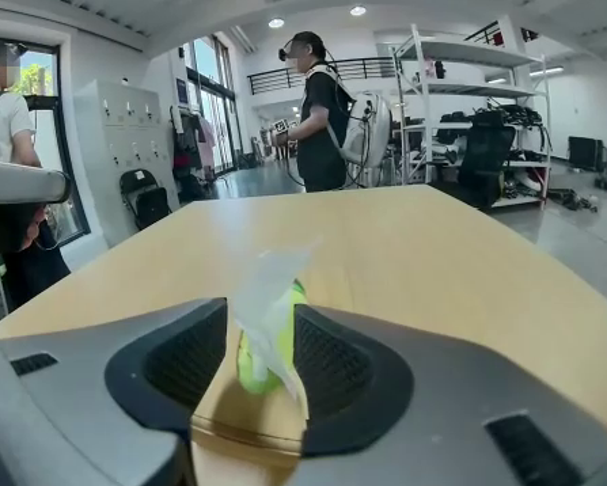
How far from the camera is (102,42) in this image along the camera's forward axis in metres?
0.89

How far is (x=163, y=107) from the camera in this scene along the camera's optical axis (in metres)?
2.15

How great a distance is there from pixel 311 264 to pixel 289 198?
404 millimetres

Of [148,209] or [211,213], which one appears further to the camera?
[148,209]

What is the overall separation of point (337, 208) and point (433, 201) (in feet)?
0.99

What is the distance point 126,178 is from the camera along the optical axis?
1343 millimetres

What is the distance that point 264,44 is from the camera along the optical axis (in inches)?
166.66

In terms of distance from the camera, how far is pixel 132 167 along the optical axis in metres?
1.41

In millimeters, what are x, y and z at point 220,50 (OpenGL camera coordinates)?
(-1983, 4925, -3583)

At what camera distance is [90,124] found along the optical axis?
3.228ft

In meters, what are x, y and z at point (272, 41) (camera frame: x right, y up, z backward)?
(-0.678, 5.817, -4.200)

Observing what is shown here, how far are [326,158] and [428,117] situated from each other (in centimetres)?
130.1

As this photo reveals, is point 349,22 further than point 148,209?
Yes

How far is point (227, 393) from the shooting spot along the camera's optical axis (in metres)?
0.18

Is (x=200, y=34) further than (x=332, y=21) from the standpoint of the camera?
No

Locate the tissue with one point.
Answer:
(265, 299)

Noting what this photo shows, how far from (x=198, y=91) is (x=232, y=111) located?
54.06 inches

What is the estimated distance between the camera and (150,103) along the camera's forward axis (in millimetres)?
1497
